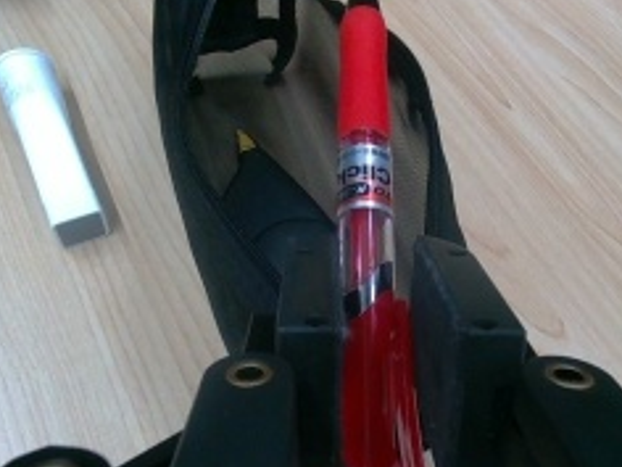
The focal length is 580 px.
**Compare the point at (130, 138) with the point at (523, 402): which one is closer to the camera? Reply in plain English.**
Between the point at (523, 402) and the point at (130, 138), the nearer to the camera turns out to be the point at (523, 402).

**What's the distance to the point at (507, 38) from the camera position in mm? Reply in plain English.**
The range from the camera to the point at (507, 38) is 341 millimeters.

**Let me know how far beyond the point at (470, 149) the point at (607, 38) sits along the viewing direction. Give it in mm. Reply in plain English.**
The range offset of the point at (607, 38) beyond the point at (470, 149) is 66 millimeters.

**depth from camera for the point at (40, 93)
Give it in mm. Reply in plain English.**
The depth at the point at (40, 93) is 241 millimeters.

**Range to the point at (618, 333) in mm? Reply in plain English.**
The depth at the point at (618, 333) is 242 millimeters.

**Not the pixel distance, the real one: how far is the point at (523, 402) from the point at (130, 138) in mm? Reply in plain English.**
Measured in 3D, the distance from the point at (523, 402) to the point at (130, 138) is 231 millimeters.

